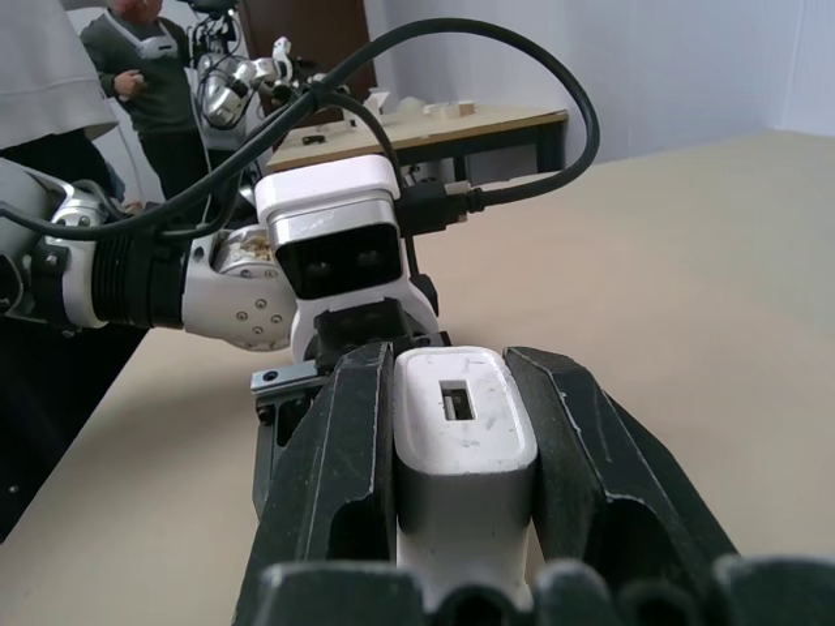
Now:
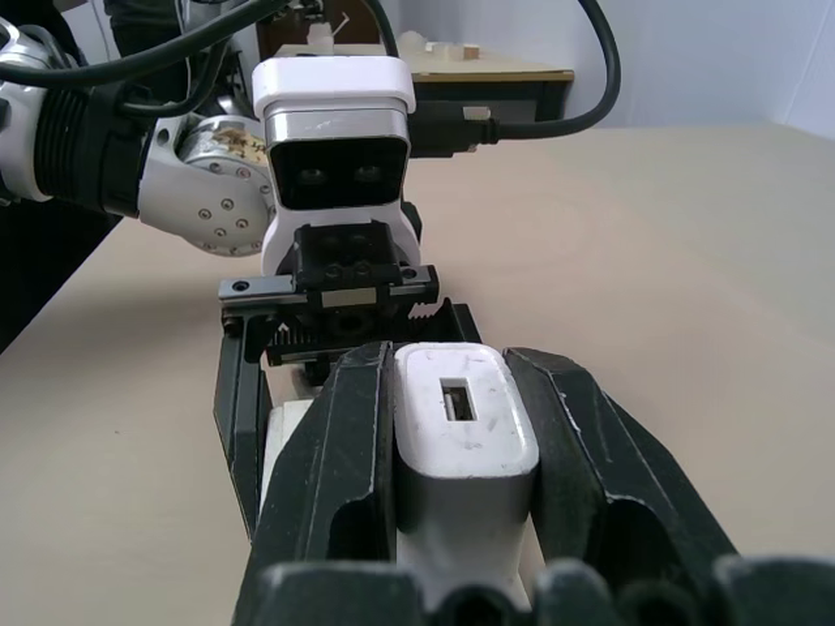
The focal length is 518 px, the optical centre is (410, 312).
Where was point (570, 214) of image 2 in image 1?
[579, 256]
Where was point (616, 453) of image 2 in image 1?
on the gripper
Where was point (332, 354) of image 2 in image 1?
hidden
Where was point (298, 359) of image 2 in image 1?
hidden
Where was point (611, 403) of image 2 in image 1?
on the gripper
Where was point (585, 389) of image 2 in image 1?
on the gripper
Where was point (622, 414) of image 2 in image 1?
on the gripper
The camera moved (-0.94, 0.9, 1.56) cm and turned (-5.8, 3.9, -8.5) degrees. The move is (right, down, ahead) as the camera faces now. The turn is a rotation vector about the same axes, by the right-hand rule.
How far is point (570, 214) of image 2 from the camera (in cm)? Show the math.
Match in image 1: (579, 256)
Lens distortion: small
Without the rotation = (579, 256) rotated by (5.8, -3.9, 8.5) degrees = (553, 227)
Parallax in x = 553 - 570 = -17 px
Pixels from centre = 553 - 410 = 143 px
Depth = (focal length * move right - pixels from centre * move ahead) / parallax = (518 * (-0.94) - 143 * 1.56) / (-17) = (-486.92 - 223.08) / (-17) = -710 / (-17) = 41.8 cm
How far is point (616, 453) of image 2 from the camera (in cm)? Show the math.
Match in image 1: it moves with the camera, so can't triangulate
Depth by eye ≈ 6.4 cm
